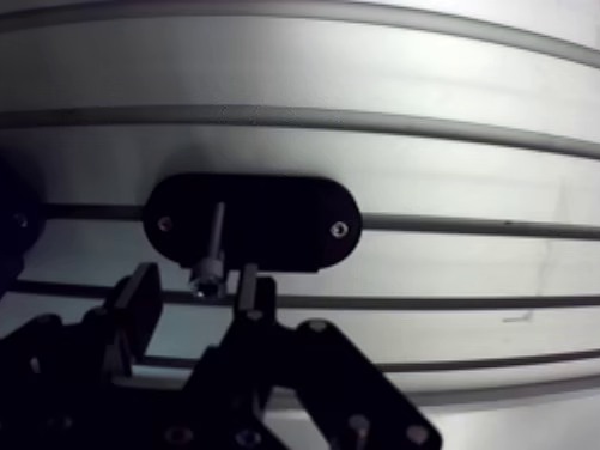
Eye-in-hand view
> In the actual world, the spot at pixel (558, 347) is how far from the spot at pixel (346, 321)?
A. 95 mm
B. 271 mm
C. 160 mm
C. 160 mm
> How far would I have to move to get from the spot at pixel (259, 166) to the spot at pixel (488, 375) in a straight line?
A. 410 mm
B. 209 mm
B. 209 mm
> Need depth of the spot at pixel (488, 375) from the camera.
A. 283 mm
B. 138 mm
A. 283 mm
> What is the Euclidean distance between the spot at pixel (331, 271) and the spot at pixel (511, 157)?
A. 34 mm
B. 112 mm
C. 62 mm
B. 112 mm
> From the camera's point of view, which is nearer: the spot at pixel (346, 321) or the spot at pixel (511, 157)?
A. the spot at pixel (511, 157)
B. the spot at pixel (346, 321)
A. the spot at pixel (511, 157)
> Compute the depth of the spot at pixel (6, 266) in camera coordinates.
A. 207 mm
B. 61 mm
C. 113 mm
A. 207 mm
> Let me know how far beyond the spot at pixel (259, 166) the spot at pixel (558, 347) sits along the viewing direction.
A. 124 mm
B. 34 mm
C. 237 mm
D. 65 mm
D. 65 mm
> From this vantage point, how far off is the spot at pixel (331, 271)?
A. 1453 mm
B. 239 mm
C. 796 mm
D. 436 mm
B. 239 mm
